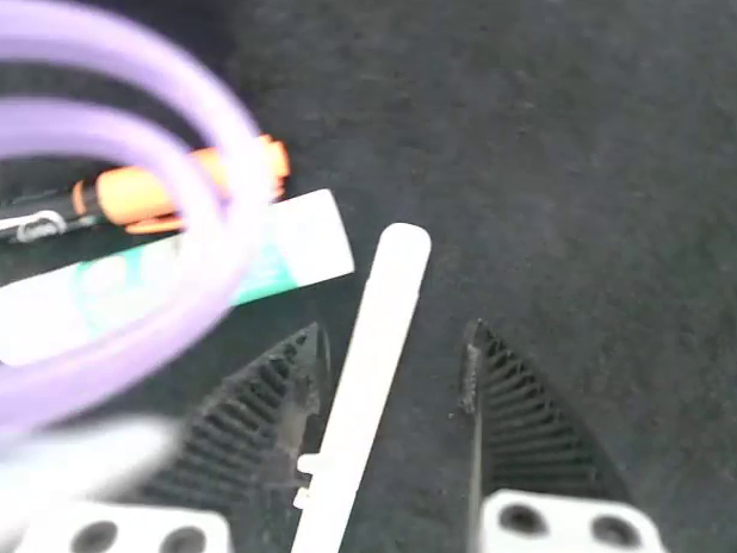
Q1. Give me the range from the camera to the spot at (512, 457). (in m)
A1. 0.091 m

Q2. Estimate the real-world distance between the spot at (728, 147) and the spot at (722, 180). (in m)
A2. 0.008 m

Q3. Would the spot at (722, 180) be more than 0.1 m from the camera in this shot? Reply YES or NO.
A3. YES

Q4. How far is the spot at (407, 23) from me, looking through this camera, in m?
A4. 0.125 m

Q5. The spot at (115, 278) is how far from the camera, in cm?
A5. 12.2 cm

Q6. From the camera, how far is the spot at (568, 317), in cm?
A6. 14.2 cm

